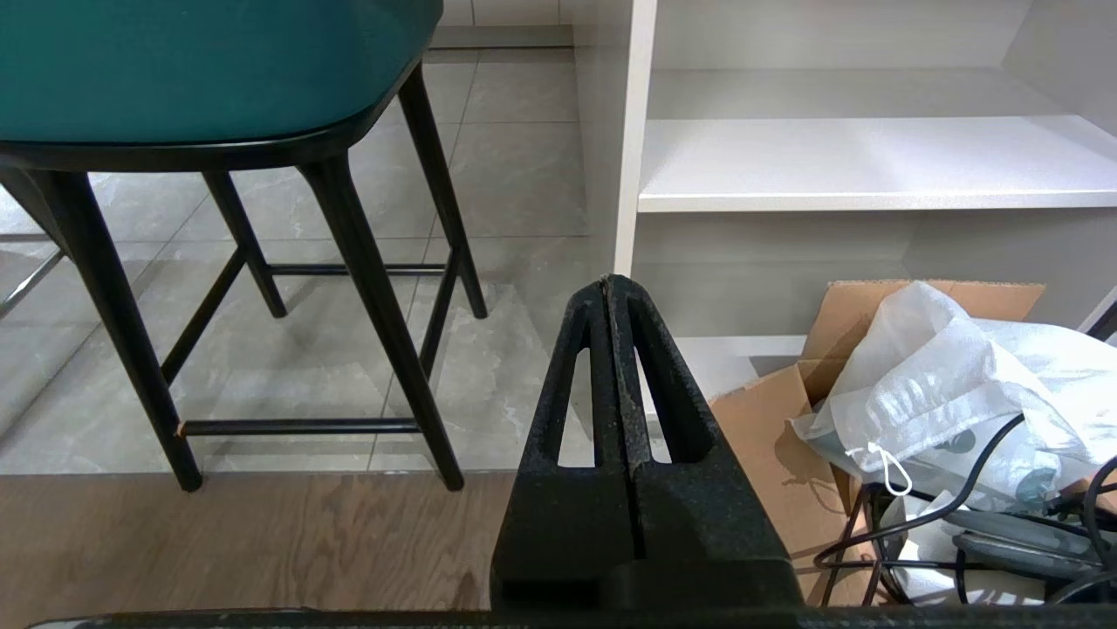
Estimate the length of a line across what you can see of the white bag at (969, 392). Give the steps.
Real size ≈ 17.3 cm
Edge pixels: (939, 489), (993, 320)
Size in the image = √((993 − 939)² + (489 − 320)²) = 177 px
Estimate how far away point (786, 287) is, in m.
0.973
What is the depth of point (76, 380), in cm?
100.1
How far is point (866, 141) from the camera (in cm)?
62.5
